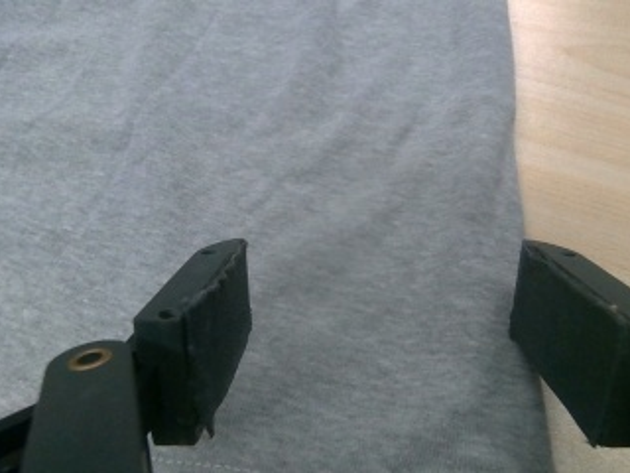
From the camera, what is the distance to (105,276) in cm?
13.8

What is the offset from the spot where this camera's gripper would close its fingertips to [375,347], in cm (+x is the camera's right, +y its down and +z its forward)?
(0.0, 2.4, 0.4)

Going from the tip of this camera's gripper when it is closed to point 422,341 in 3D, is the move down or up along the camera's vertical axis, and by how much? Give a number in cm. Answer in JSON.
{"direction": "down", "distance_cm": 2.2}

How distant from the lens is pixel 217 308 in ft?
0.255

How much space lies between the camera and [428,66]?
0.167 meters

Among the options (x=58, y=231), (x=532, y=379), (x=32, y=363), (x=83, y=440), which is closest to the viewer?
(x=83, y=440)

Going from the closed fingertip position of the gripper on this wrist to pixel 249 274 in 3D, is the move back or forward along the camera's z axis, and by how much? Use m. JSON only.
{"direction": "forward", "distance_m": 0.020}

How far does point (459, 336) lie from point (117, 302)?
101 mm

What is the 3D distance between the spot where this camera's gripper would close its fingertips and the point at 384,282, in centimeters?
1.5

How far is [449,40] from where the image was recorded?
0.567 feet

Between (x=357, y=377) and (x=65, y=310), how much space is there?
3.55 inches

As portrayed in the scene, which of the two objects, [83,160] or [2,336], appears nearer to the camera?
[2,336]

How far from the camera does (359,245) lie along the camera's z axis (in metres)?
0.132

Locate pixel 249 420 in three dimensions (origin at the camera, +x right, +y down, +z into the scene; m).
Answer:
(-0.017, 0.047, 0.111)

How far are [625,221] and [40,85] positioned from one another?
231 millimetres

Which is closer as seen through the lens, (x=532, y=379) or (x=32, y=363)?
(x=532, y=379)

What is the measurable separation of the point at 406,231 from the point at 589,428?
74 mm

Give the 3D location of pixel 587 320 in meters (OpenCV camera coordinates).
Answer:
(0.046, 0.014, 0.068)

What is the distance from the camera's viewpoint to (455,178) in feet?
0.456

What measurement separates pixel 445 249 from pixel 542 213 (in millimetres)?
33

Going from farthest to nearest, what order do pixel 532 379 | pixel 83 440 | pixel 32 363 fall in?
pixel 32 363, pixel 532 379, pixel 83 440

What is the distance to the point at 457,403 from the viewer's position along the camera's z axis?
0.106 metres

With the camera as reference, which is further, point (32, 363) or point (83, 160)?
point (83, 160)

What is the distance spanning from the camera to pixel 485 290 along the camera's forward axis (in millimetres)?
119

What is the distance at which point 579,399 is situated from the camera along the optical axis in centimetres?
7.1

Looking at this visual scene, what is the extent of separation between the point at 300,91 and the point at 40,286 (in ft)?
0.369

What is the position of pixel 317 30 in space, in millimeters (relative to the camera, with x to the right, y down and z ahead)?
(2, -90, 187)
